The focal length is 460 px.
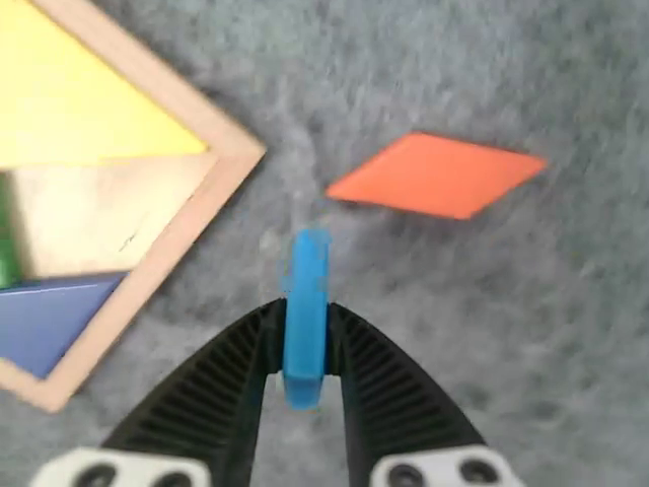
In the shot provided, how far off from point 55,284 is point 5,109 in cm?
5.5

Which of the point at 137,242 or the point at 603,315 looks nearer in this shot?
the point at 137,242

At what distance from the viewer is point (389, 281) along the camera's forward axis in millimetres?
168

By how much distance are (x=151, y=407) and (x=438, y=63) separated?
13.0 cm

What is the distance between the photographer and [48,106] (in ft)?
0.436

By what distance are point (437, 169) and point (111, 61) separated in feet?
0.340

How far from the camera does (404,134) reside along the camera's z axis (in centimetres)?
15.5

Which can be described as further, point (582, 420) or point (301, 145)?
point (582, 420)

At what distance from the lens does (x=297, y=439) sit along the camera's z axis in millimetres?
182

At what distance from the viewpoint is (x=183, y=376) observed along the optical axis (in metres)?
0.095

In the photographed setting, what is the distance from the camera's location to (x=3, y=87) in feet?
0.427

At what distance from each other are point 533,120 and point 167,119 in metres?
0.121

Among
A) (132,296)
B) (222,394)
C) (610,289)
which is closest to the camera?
(222,394)

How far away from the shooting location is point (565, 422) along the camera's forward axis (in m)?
0.191

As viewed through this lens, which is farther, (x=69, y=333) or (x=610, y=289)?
(x=610, y=289)

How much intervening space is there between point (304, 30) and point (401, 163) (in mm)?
51

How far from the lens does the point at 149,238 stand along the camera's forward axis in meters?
0.153

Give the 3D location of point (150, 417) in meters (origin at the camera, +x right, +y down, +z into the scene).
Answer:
(-0.034, 0.032, 0.084)

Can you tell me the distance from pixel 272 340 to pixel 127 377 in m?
0.084

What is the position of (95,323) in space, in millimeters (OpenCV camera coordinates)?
(-79, 26, 153)

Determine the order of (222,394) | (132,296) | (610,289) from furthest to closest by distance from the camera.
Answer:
(610,289)
(132,296)
(222,394)

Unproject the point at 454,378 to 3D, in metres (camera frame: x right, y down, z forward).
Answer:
(0.048, 0.053, 0.181)

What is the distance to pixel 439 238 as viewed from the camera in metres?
0.166
